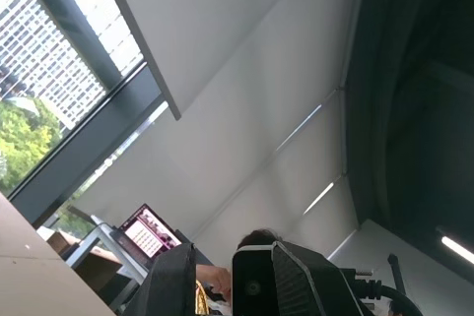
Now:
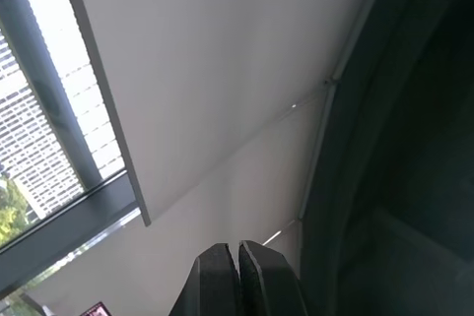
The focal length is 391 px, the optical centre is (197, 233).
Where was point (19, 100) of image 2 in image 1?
[22, 8]
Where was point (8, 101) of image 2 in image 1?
[12, 11]
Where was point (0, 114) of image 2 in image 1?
[7, 27]
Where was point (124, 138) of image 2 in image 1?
[135, 25]
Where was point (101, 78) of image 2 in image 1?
out of view
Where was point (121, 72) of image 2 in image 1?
out of view
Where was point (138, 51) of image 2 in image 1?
out of view
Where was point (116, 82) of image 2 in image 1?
out of view
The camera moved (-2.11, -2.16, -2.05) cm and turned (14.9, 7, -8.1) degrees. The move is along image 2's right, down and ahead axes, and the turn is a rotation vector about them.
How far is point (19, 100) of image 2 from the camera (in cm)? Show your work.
In image 1: (22, 8)
Lens distortion: too large to triangulate
Estimated depth ≈ 149.5 cm
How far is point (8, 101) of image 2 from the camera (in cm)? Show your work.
In image 1: (12, 11)
Lens distortion: too large to triangulate
Estimated depth ≈ 147.7 cm
